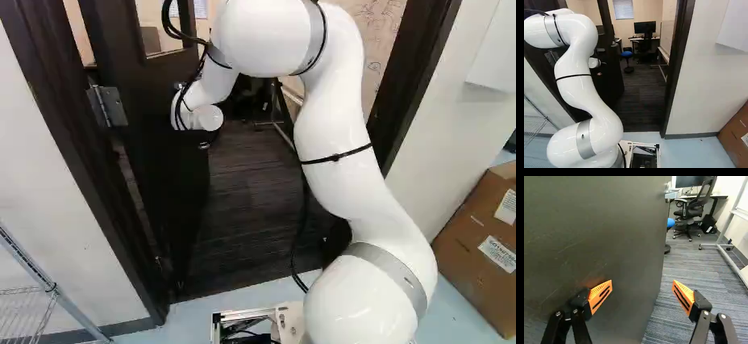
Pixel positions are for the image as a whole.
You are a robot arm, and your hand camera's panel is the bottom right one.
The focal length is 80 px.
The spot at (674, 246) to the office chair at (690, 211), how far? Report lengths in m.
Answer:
approximately 0.717 m
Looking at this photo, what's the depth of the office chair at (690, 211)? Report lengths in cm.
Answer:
approximately 160.7 cm
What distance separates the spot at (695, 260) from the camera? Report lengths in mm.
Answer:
approximately 1425 mm
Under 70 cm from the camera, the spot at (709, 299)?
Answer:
no
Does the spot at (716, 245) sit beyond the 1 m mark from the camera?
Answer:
yes
